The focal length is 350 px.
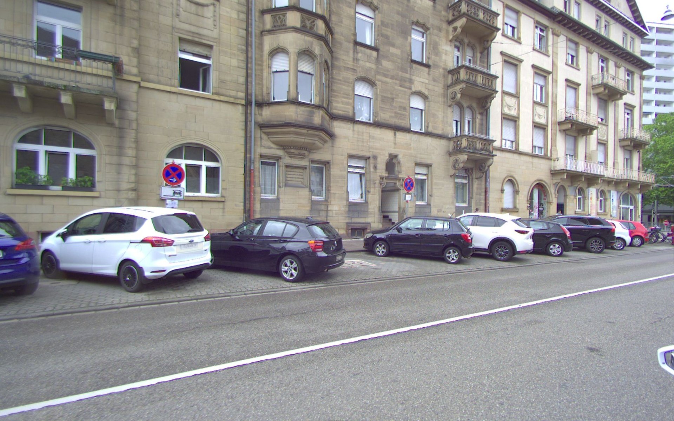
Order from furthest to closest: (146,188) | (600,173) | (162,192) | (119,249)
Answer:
1. (600,173)
2. (146,188)
3. (162,192)
4. (119,249)

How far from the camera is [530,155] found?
78.7 ft

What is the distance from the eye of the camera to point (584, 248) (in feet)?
53.6

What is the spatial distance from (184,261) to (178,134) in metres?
7.11

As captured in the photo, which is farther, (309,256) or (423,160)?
(423,160)

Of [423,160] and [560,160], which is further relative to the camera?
[560,160]

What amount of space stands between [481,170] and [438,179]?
3.24 meters

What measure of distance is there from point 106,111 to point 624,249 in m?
22.3

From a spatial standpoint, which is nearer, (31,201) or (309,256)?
(309,256)

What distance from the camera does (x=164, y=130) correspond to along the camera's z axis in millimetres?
12234

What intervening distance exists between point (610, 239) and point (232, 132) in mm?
17424

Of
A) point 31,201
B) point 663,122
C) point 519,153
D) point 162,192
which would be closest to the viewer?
point 162,192

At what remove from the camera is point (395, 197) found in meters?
18.4

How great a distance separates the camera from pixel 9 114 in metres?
9.83

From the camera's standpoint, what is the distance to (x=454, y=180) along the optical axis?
2126cm

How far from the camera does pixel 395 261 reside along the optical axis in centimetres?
1088

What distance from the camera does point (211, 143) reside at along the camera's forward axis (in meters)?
13.0

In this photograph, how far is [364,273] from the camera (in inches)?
354

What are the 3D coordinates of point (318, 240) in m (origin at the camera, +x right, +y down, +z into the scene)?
(-0.48, 0.61, 8.02)

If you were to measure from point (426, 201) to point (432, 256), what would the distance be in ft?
24.2

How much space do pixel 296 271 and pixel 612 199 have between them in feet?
112

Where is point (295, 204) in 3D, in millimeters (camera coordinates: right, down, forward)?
(-1886, -378, 14910)

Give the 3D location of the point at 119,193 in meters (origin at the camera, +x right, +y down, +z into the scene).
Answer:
(-7.14, -0.63, 11.23)
